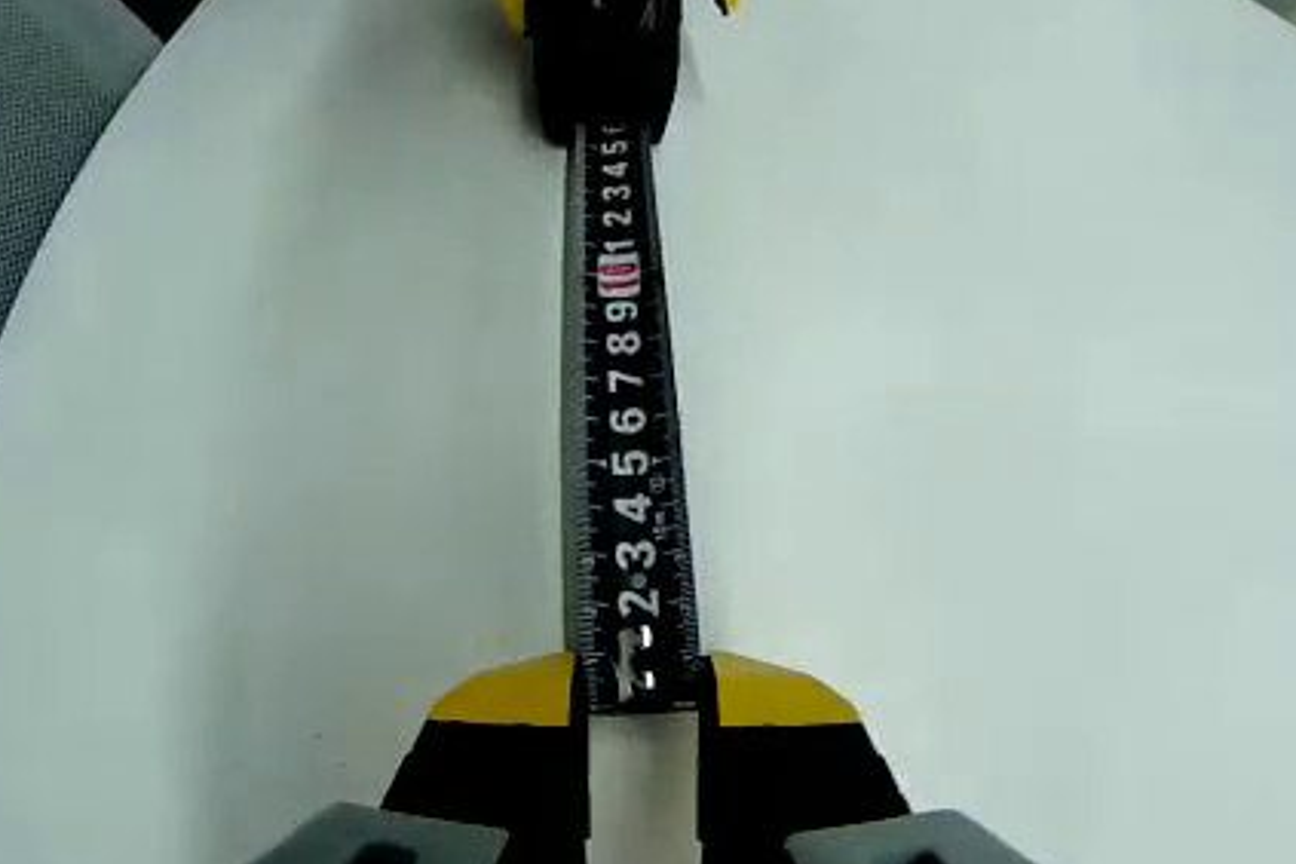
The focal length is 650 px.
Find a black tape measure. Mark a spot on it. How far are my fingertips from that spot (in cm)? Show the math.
Where the fingertips would meet: at (672, 651), depth ≈ 12.5 cm
Black tape measure: at (635, 632), depth ≈ 11.7 cm
Forward = object depth - fingertip depth = 11.7 - 12.5 = -0.8 cm
Right of the fingertips ≈ -0.7 cm
Down from the fingertips ≈ -0.8 cm
Distance = √(forward² + right² + down²) = √((-0.8)² + (-0.7)² + (-0.8)²) = 1.3 cm
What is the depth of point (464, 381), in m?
0.16
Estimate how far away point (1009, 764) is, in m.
0.11
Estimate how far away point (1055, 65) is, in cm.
25.4
